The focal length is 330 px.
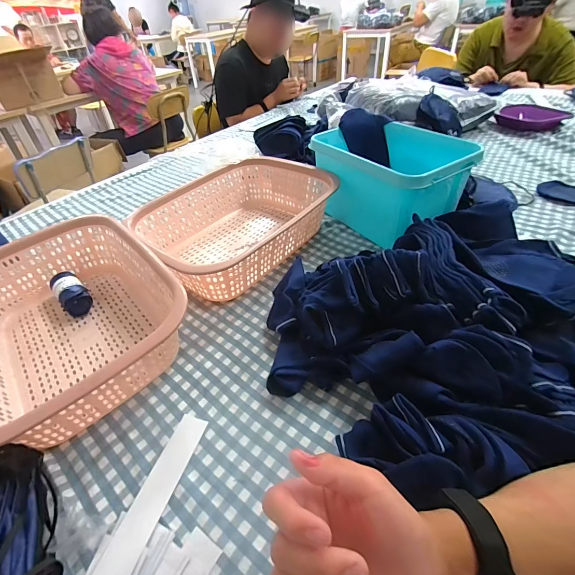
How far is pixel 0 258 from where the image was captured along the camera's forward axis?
506 millimetres

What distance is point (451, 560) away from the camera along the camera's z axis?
23.6 cm

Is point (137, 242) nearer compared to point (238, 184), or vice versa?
point (137, 242)

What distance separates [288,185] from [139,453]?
56.7cm

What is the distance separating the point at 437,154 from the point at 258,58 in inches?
45.35

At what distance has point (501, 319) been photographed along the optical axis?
0.374 metres

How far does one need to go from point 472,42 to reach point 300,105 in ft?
2.827

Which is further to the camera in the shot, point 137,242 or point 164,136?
point 164,136

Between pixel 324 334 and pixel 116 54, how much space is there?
246.2cm

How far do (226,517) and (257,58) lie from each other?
1620mm

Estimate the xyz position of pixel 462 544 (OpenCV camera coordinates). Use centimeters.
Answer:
(11.7, 17.3, 24.2)

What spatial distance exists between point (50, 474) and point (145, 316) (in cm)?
23.0

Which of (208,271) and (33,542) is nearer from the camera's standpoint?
(33,542)

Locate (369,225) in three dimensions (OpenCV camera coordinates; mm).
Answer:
(158, -125, 650)

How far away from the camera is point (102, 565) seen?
0.999 ft

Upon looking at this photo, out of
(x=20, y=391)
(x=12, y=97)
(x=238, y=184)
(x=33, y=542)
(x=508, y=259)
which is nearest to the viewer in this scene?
(x=33, y=542)

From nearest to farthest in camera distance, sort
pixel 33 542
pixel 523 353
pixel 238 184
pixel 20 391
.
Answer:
1. pixel 33 542
2. pixel 523 353
3. pixel 20 391
4. pixel 238 184

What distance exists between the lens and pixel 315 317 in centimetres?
41.4

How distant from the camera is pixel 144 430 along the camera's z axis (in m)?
0.397

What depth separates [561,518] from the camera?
10.39 inches

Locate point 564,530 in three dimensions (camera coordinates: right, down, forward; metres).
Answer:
(0.197, 0.173, 0.261)

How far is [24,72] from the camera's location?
5.564 feet

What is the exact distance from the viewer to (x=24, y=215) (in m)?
0.803
